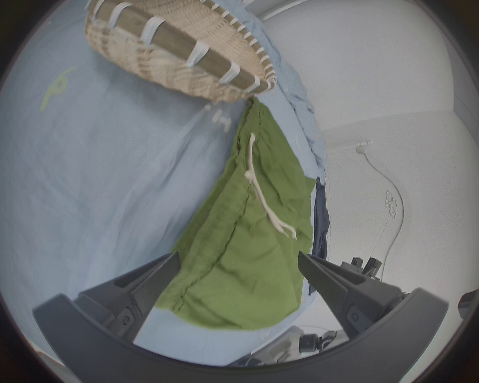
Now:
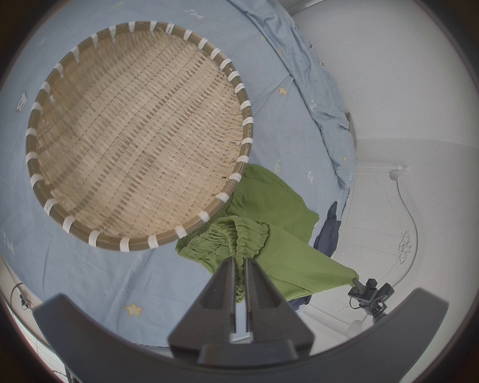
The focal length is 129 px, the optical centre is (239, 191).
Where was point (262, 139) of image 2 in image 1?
[260, 97]
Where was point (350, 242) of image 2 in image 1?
[340, 214]
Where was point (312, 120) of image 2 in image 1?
[287, 101]
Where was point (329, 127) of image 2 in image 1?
[301, 108]
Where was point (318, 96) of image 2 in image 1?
[289, 82]
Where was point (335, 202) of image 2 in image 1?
[318, 177]
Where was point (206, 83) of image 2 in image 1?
[224, 41]
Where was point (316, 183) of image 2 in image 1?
[302, 152]
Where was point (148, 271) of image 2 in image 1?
[165, 207]
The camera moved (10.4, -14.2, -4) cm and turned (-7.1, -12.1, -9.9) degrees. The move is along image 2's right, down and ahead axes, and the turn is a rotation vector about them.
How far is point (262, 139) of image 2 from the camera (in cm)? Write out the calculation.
In image 1: (260, 97)
Lens distortion: too large to triangulate
Depth by eye ≈ 27.6 cm
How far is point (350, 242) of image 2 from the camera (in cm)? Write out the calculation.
In image 1: (340, 214)
Lens distortion: too large to triangulate
Depth by eye ≈ 74.5 cm
